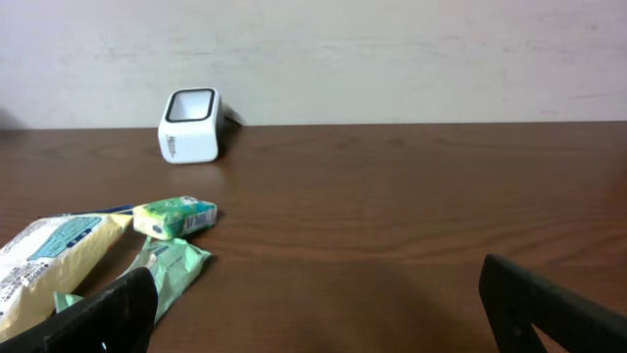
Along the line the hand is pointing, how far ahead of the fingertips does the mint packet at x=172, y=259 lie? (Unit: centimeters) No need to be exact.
16

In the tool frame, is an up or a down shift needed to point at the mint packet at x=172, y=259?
down

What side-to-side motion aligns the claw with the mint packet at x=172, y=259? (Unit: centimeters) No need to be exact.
13 left

